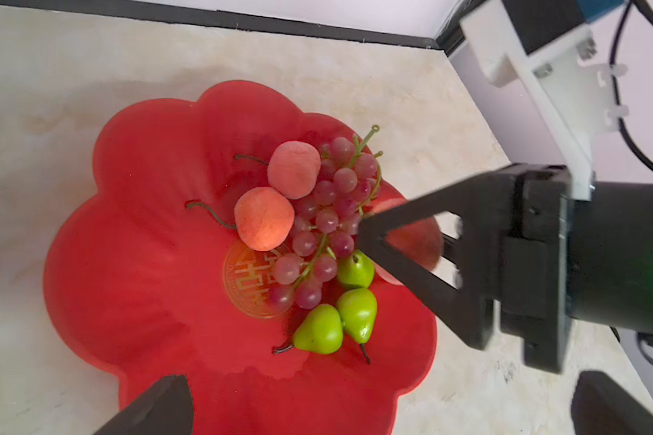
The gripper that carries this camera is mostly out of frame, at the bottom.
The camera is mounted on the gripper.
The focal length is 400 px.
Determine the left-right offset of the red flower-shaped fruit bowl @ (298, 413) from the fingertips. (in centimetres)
left 5.0 cm
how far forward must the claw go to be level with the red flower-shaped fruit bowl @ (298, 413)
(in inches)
4.1 in
